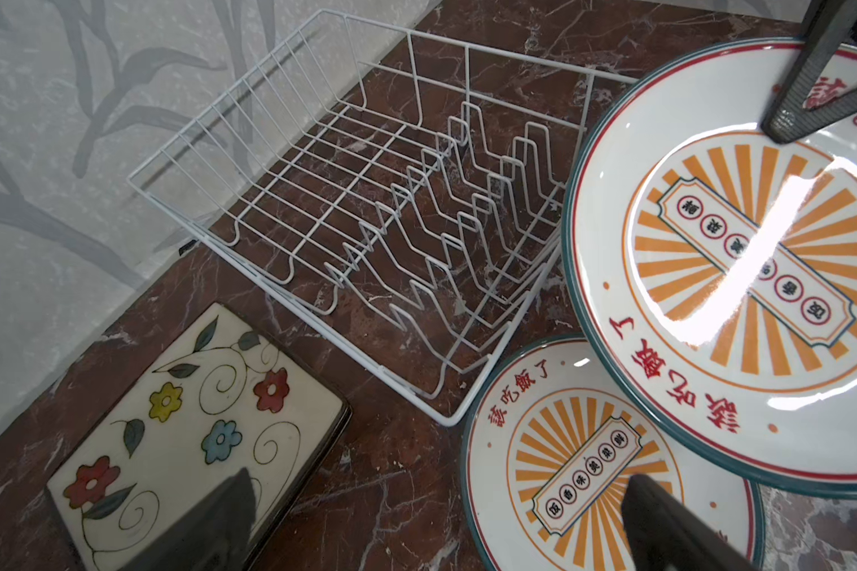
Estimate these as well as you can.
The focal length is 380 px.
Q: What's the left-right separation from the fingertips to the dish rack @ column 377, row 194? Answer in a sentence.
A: I need to move sideways to line up with the dish rack @ column 377, row 194, and the move is 2.9 in left.
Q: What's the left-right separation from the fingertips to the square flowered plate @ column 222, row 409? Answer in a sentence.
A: I need to move sideways to line up with the square flowered plate @ column 222, row 409, and the move is 7.8 in left.
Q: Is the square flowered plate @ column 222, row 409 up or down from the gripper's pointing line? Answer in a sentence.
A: To aim directly at the square flowered plate @ column 222, row 409, the end effector must shift, in its own frame, down.
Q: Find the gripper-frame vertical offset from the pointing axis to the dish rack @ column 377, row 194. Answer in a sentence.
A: The up/down offset of the dish rack @ column 377, row 194 from the tool axis, in the tool frame, is 1.7 in down.
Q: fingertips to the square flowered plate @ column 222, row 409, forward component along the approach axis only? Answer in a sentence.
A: The forward distance from the fingertips along the tool axis to the square flowered plate @ column 222, row 409 is 8.3 in.
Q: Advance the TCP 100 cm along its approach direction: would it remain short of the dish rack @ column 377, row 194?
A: Nope.
